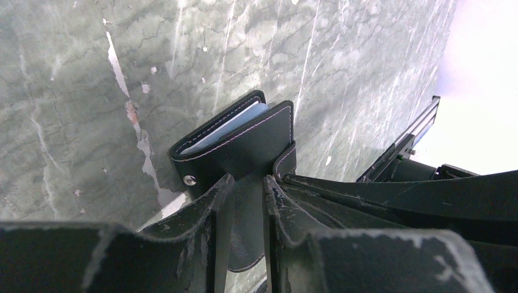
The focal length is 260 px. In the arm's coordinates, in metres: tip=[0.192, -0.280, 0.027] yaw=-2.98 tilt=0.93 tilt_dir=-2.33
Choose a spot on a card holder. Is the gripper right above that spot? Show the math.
Card holder: pixel (252, 154)
Going straight down, the gripper lands at: (239, 175)
Gap right in the image ≈ 0.010 m
Gap up in the image ≈ 0.011 m
Image right, in the arm's axes = (cos(yaw), sin(yaw)) = (cos(-2.98), sin(-2.98)) = (-0.987, -0.161)
Image up, in the arm's axes = (-sin(yaw), cos(yaw)) = (0.161, -0.987)
Move = gap right * image right + gap up * image up = 0.010 * (-0.987, -0.161) + 0.011 * (0.161, -0.987) = (-0.008, -0.012) m
New position = tip + move = (0.192, -0.280) + (-0.008, -0.012) = (0.184, -0.292) m
Distance to move = sqrt((-0.008)^2 + (-0.012)^2) = 0.014 m
Lined up (within 0.02 m)? 0.014 < 0.02, so yes
